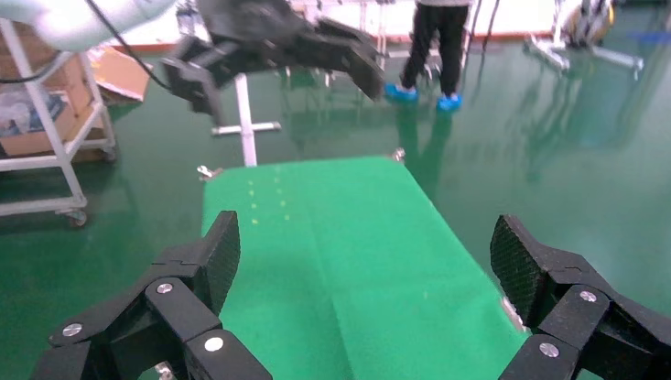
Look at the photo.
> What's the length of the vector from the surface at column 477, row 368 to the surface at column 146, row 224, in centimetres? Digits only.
178.4
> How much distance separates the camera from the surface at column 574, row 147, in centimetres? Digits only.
268.0
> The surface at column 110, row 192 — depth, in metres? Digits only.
2.235
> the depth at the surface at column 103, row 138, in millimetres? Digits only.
2558
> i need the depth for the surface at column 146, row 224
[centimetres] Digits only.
198.5
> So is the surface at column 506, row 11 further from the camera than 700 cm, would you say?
No
